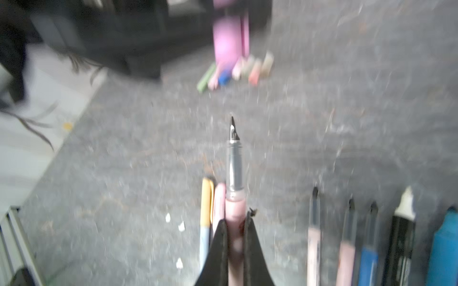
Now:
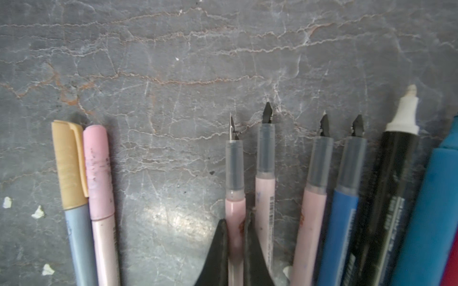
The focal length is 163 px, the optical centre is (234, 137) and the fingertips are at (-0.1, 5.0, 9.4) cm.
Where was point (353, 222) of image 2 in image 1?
[374, 270]
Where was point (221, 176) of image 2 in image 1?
[286, 225]
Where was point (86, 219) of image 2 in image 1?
[209, 235]
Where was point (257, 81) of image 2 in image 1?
[309, 172]
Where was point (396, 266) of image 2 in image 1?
out of view
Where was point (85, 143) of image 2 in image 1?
[216, 193]
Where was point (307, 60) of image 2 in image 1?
[339, 164]
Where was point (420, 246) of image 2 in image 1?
out of view
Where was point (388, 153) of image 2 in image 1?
[395, 229]
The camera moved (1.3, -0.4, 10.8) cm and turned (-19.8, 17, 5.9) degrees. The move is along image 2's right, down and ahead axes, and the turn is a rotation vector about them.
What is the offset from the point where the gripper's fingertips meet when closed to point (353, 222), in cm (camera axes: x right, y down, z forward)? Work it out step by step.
In image 1: (374, 270)
Lens distortion: small
Corrected for the turn = (374, 270) rotated by (19.8, -17, -5.9) degrees = (298, 174)
Disparity in x = 298 - 353 = -55 px
Pixels from centre = 298 - 234 = 64 px
Depth = (focal length · move right - pixels from centre · move ahead) / disparity = (163 · 1.3 - 64 · 10.8) / (-55) = (211.9 - 691.2) / (-55) = -479.3 / (-55) = 8.7 cm
Right of the camera ≈ 6.3 cm
Down from the camera ≈ 4.3 cm
Offset = (right, down, depth) - fingertips = (6.3, 4.3, 8.7) - (-0.1, 5.0, 9.4) = (6.4, -0.7, -0.7) cm
Would the fingertips close on that exact spot? no
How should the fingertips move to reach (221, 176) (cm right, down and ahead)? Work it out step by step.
In image 1: (286, 225)
Lens distortion: small, but non-square pixels can throw off triangulation
Estimated depth ≈ 10.8 cm
Right of the camera ≈ -0.9 cm
Down from the camera ≈ 2.4 cm
Offset = (right, down, depth) - fingertips = (-0.9, 2.4, 10.8) - (-0.1, 5.0, 9.4) = (-0.8, -2.6, 1.4) cm
Would the fingertips close on that exact spot? no
